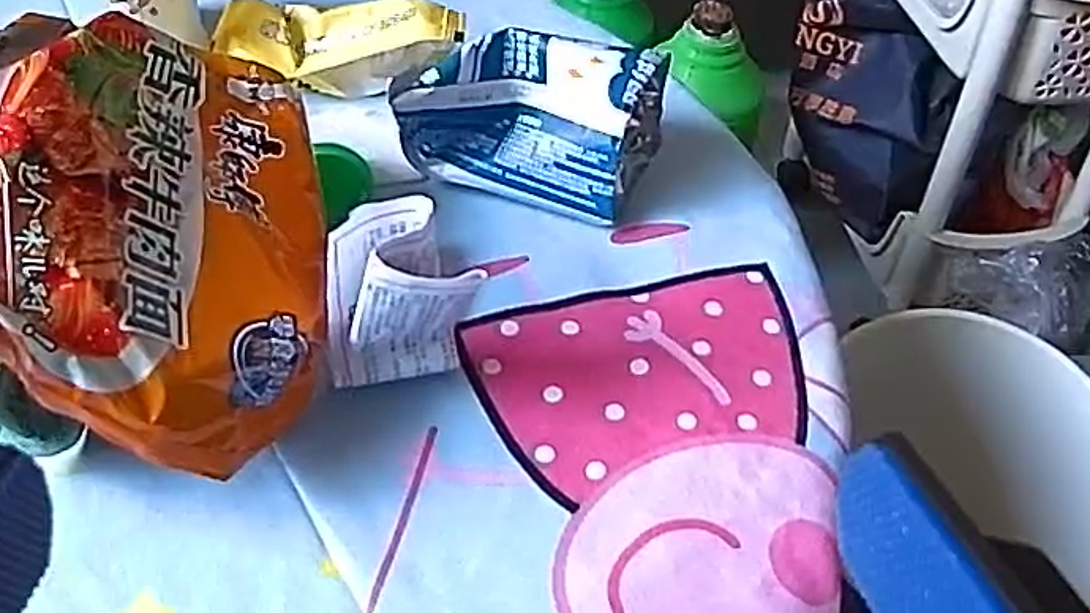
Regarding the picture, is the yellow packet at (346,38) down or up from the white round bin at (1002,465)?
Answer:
up
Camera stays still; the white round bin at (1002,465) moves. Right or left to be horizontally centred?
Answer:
left
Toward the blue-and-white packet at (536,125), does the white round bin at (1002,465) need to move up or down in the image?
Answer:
up
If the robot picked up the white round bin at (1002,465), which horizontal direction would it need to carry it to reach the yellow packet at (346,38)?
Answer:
left
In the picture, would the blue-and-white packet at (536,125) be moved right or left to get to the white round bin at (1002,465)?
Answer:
right
